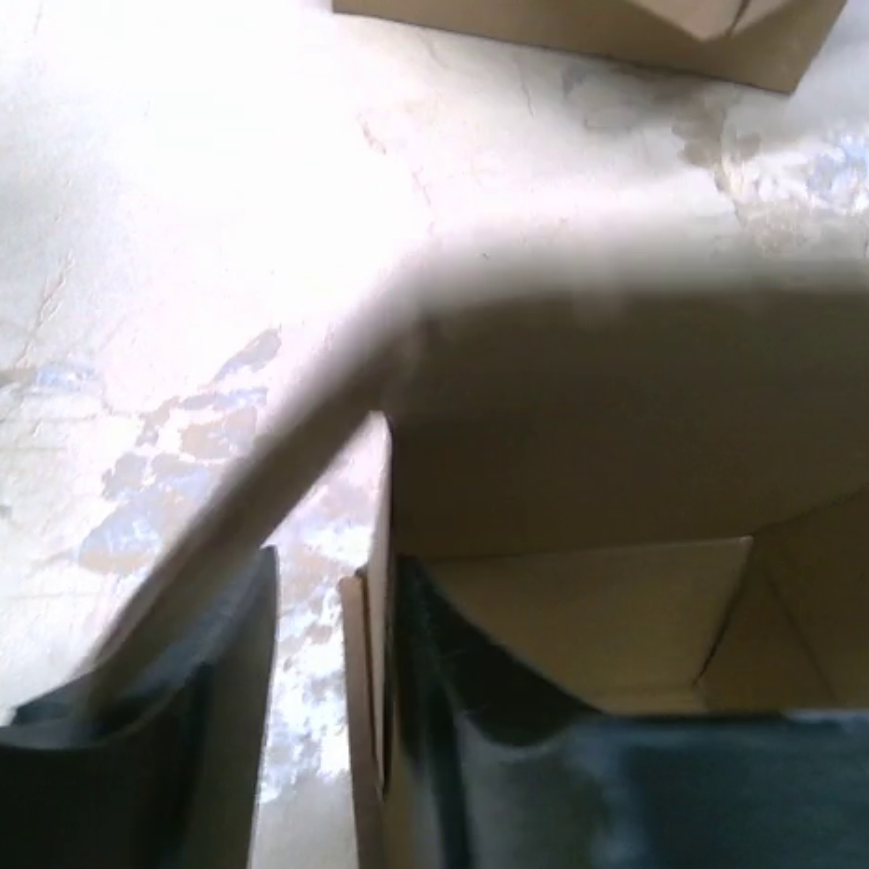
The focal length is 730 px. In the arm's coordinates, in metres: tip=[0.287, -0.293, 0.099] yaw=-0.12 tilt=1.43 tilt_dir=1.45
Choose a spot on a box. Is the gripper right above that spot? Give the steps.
Box: pixel (776, 41)
Where the gripper would land: (348, 691)
Gap right in the picture: about 0.211 m
Gap up in the picture: about 0.308 m
Picture right, in the arm's axes = (cos(yaw), sin(yaw)) = (cos(-0.12), sin(-0.12)) = (0.993, -0.120)
Picture up, in the arm's axes = (-sin(yaw), cos(yaw)) = (0.120, 0.993)
Move = gap right * picture right + gap up * picture up = 0.211 * (0.993, -0.120) + 0.308 * (0.120, 0.993) = (0.246, 0.281) m
Goal = tip + move = (0.287, -0.293) + (0.246, 0.281) = (0.533, -0.012) m
Length of the move = sqrt(0.246^2 + 0.281^2) = 0.373 m
Lined up (within 0.02 m)? 0.373 >= 0.02, so no
